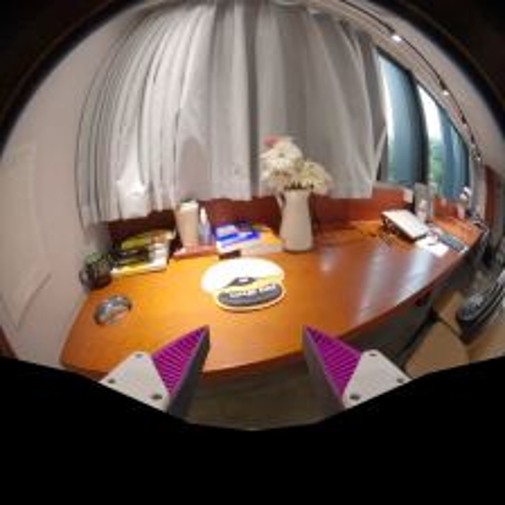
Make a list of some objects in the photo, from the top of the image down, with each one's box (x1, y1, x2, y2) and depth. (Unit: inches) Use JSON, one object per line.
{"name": "white flower", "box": [262, 138, 302, 171], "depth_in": 21.1}
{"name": "white flower", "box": [298, 160, 331, 194], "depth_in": 21.6}
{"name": "white flower", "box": [268, 174, 293, 192], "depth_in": 23.0}
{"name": "white flower vase", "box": [275, 189, 313, 250], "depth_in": 26.5}
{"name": "beige tumbler", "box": [174, 201, 198, 248], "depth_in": 25.4}
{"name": "clear spray bottle", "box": [198, 207, 212, 246], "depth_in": 26.5}
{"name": "silver laptop", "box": [381, 210, 428, 241], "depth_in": 32.0}
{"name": "blue book", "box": [214, 219, 262, 255], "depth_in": 27.4}
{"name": "black mug", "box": [79, 252, 113, 289], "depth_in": 18.7}
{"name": "round mouse pad", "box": [203, 259, 286, 311], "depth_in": 20.5}
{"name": "silver metal ring", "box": [95, 295, 131, 325], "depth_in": 15.4}

